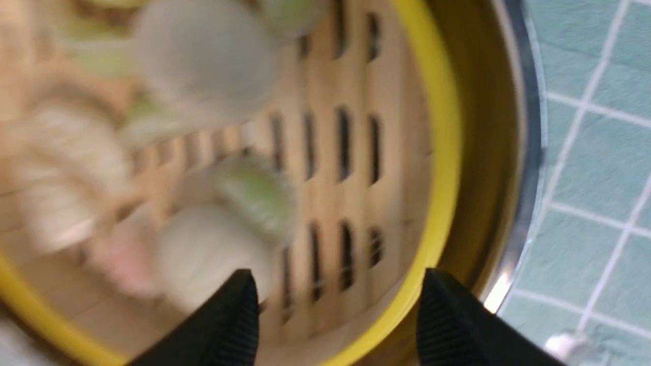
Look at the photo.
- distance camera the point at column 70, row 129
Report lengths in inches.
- ~8.6 in
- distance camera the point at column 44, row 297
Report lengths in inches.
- ~9.2 in
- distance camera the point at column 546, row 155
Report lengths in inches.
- ~8.5 in
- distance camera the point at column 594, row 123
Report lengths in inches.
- ~8.1 in
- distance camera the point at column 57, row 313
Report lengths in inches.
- ~9.1 in
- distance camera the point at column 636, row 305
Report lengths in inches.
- ~8.9 in
